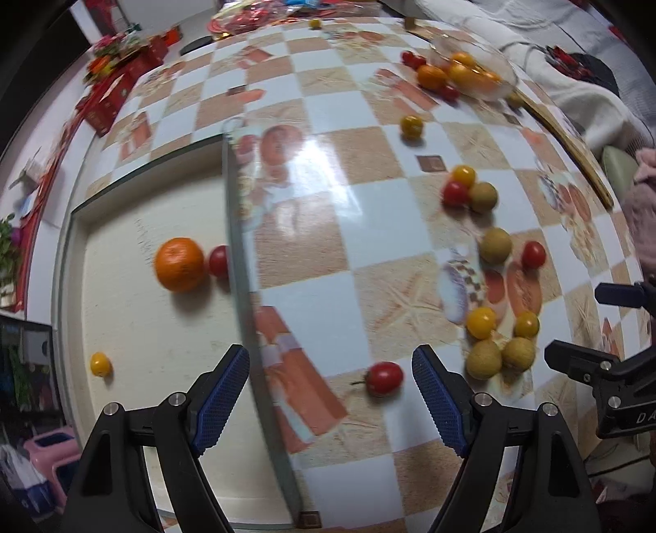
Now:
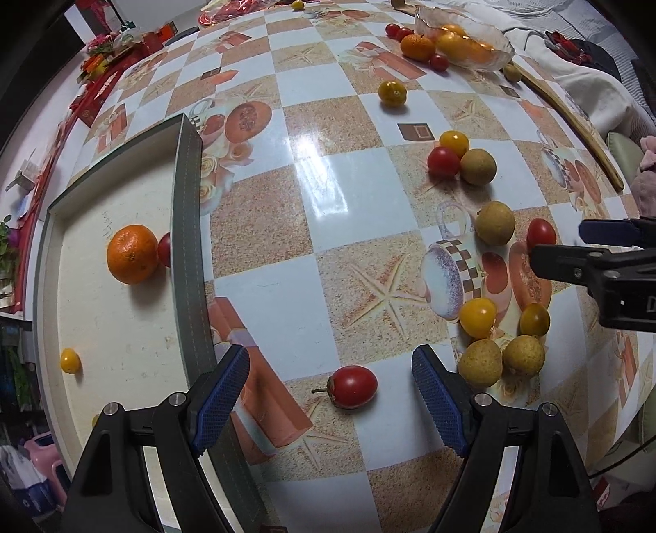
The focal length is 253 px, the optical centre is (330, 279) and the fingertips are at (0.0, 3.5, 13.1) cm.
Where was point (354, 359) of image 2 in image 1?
[383, 357]
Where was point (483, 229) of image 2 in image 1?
[486, 252]
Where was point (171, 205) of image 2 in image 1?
[225, 222]
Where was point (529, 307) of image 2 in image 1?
[523, 315]
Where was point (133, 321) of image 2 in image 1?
[175, 327]
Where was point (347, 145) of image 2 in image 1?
[374, 175]
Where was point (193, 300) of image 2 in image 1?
[241, 308]
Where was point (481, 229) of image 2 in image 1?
[484, 251]
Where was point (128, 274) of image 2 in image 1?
[179, 284]
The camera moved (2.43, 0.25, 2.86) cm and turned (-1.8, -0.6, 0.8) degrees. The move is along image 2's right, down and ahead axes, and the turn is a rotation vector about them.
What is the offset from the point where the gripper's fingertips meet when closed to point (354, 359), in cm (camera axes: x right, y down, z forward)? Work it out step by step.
Same point in image 1: (383, 357)
Lens distortion: too large to triangulate
Depth ≈ 13.0 cm
Right of the camera ≈ 1.3 cm
Down from the camera ≈ 4.3 cm
From the fingertips = (right, down, depth) − fingertips = (1.3, 4.3, 13.0) − (0.0, 3.5, 13.1) = (1.3, 0.8, -0.1) cm
Between the fingers? yes
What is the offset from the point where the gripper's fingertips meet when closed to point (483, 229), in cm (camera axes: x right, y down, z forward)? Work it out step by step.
Same point in image 1: (486, 252)
Lens distortion: too large to triangulate
Depth ≈ 12.7 cm
Right of the camera ≈ 9.0 cm
Down from the camera ≈ -2.9 cm
From the fingertips = (right, down, depth) − fingertips = (9.0, -2.9, 12.7) − (0.0, 3.5, 13.1) = (9.0, -6.4, -0.4) cm
Between the fingers? no
